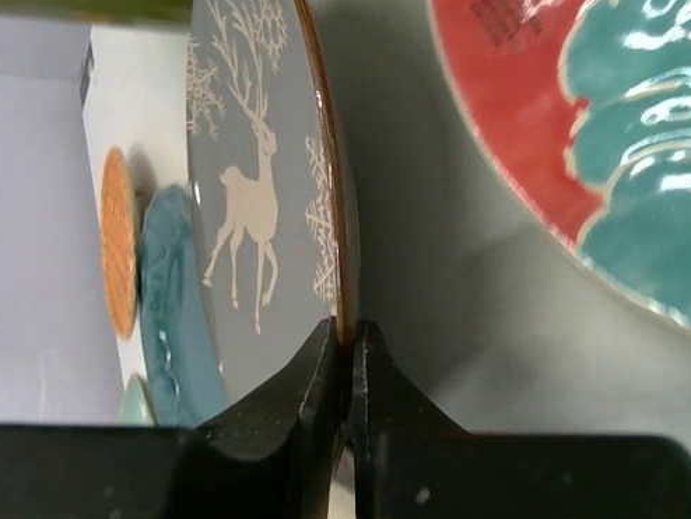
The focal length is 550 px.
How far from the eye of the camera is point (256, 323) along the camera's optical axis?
237 millimetres

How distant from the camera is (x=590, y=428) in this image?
142 millimetres

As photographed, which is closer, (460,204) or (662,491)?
(662,491)

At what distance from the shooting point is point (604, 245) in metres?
0.110

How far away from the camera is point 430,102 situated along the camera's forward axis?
0.610 ft

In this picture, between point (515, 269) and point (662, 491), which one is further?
point (515, 269)

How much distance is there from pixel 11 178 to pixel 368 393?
0.775 meters

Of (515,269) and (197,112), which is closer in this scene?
(515,269)

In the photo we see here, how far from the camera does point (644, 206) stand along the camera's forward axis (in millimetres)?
107

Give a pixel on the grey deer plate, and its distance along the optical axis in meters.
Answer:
(253, 199), 0.232 meters

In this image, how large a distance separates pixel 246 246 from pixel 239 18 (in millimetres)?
91

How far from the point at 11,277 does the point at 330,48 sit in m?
0.619

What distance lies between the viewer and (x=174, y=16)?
284mm

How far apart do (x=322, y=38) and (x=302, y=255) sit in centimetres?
10.7

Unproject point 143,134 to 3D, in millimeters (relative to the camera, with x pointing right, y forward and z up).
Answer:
(-180, 501, 111)

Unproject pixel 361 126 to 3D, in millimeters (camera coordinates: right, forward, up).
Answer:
(7, 220, 53)

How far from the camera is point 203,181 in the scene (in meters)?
0.284

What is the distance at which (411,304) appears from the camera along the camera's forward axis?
201mm
